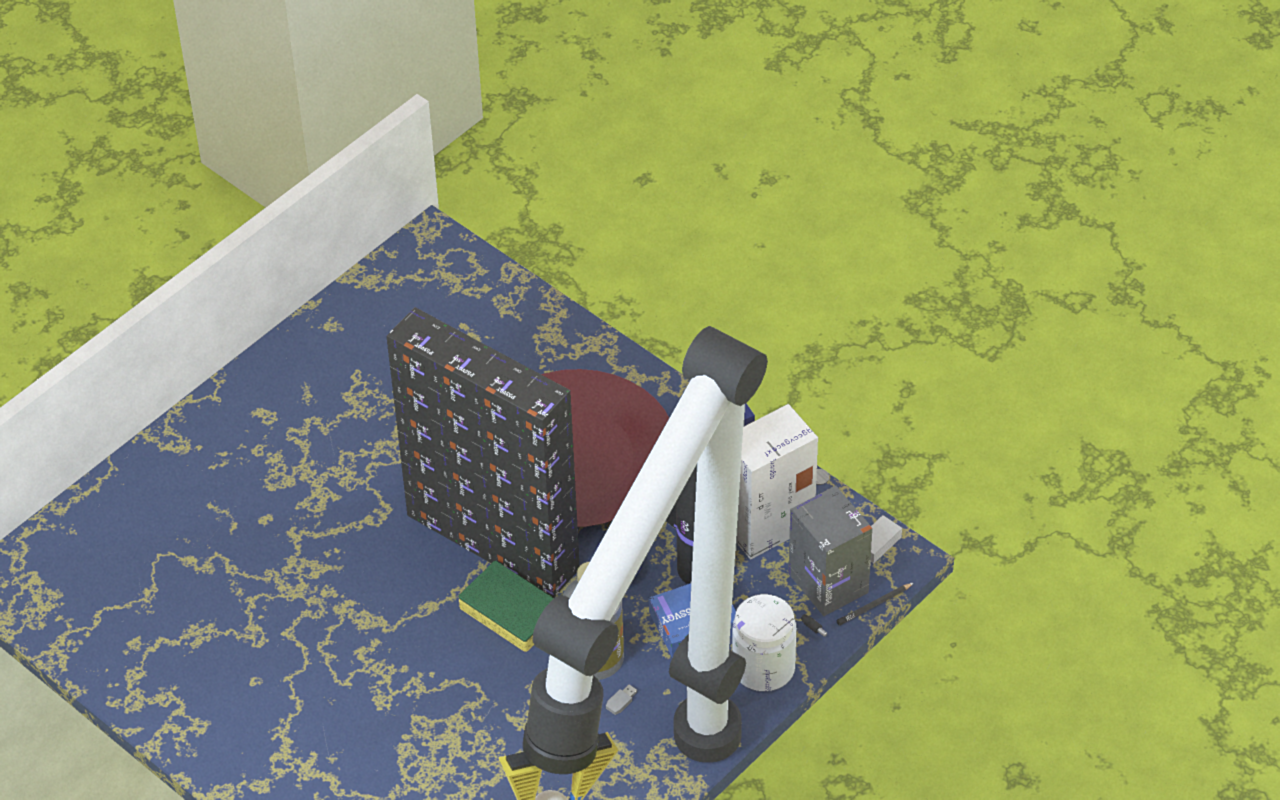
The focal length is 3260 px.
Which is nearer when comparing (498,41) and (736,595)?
(736,595)

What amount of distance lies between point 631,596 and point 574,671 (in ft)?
1.902

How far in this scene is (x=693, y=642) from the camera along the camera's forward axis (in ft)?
11.353

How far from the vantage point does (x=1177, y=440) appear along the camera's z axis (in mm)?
4924

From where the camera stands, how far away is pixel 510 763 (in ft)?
10.617

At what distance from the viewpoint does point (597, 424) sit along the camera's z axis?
3.900 metres

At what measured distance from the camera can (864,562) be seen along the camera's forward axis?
368.5 centimetres

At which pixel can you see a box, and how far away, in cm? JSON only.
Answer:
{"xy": [485, 450], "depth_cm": 360.8}

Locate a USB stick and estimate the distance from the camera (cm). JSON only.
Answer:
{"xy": [621, 700], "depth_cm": 363.8}

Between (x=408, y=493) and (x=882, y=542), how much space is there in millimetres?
552

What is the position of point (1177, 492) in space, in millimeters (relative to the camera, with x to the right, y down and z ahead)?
(802, 138, 4860)

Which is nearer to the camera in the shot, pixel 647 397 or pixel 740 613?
pixel 740 613

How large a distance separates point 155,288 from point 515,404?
1.779m

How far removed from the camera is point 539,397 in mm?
3512

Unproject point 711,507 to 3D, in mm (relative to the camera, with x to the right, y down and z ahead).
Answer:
(72, 109, 3290)

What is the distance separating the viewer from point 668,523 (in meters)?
3.801

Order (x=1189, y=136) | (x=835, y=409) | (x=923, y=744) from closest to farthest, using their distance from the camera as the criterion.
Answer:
(x=923, y=744)
(x=835, y=409)
(x=1189, y=136)

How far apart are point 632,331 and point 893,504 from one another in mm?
523

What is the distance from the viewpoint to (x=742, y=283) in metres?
5.144
